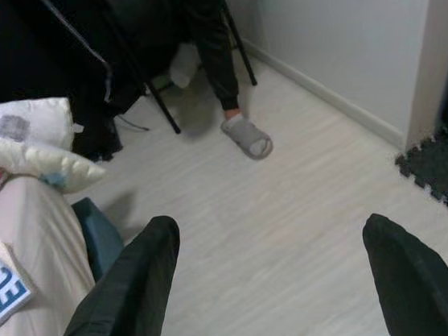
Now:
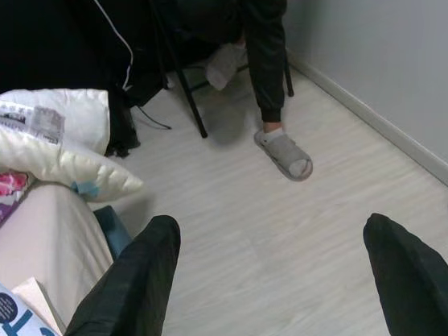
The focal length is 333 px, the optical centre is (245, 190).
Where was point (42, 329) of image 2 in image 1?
[2, 268]
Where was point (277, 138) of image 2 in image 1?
[237, 123]
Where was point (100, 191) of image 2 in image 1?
[67, 180]
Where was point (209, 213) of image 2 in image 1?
[182, 198]
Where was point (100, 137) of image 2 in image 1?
[63, 135]
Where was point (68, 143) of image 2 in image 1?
[32, 142]
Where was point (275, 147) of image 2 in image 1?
[236, 131]
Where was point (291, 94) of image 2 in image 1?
[254, 83]
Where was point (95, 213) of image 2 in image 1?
[73, 204]
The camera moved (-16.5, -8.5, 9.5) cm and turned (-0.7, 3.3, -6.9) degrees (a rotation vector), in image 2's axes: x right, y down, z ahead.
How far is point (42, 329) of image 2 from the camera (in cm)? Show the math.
Same point in image 1: (2, 268)
Lens distortion: small
Without the rotation = (2, 268) rotated by (0.7, -3.3, 6.9) degrees = (-36, 235)
Parallax in y = 235 - 329 = -94 px
Pixels from centre = 235 - 190 = 45 px
Depth = (focal length · move down - pixels from centre · move ahead) / parallax = (333 · (-8.5) - 45 · 9.5) / (-94) = (-2830.5 - 427.5) / (-94) = -3258 / (-94) = 34.7 cm
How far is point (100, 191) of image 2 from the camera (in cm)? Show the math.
Same point in image 1: (67, 180)
Lens distortion: small
Without the rotation = (67, 180) rotated by (0.7, -3.3, 6.9) degrees = (44, 152)
Parallax in x = 44 - 100 = -56 px
Pixels from centre = 44 - 245 = -201 px
Depth = (focal length · move right - pixels from centre · move ahead) / parallax = (333 · (-16.5) - (-201) · 9.5) / (-56) = (-5494.5 - (-1909.5)) / (-56) = -3585 / (-56) = 64.0 cm
